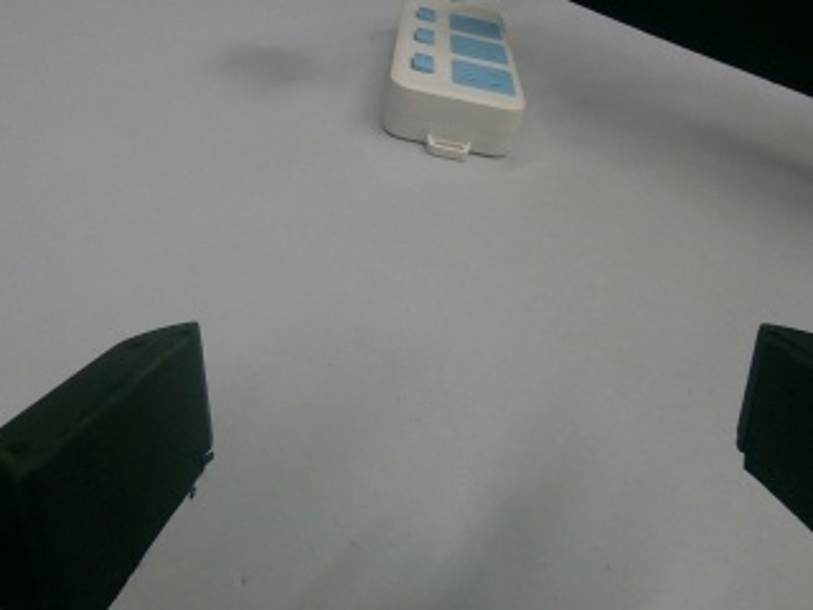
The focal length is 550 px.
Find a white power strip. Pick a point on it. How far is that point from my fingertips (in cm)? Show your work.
Where the fingertips would meet: pixel (469, 341), depth ≈ 11.4 cm
White power strip: pixel (453, 95), depth ≈ 27.2 cm
Forward = object depth − fingertip depth = 27.2 − 11.4 = 15.8 cm
Right of the fingertips ≈ 0.6 cm
Down from the fingertips ≈ -11.1 cm
Distance = √(forward² + right² + down²) = √(15.8² + 0.6² + (-11.1)²) = 19.3 cm
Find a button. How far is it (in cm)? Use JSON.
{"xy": [468, 47], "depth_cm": 32.5}
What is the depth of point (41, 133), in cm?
23.4
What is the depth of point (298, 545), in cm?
13.7
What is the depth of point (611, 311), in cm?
22.5
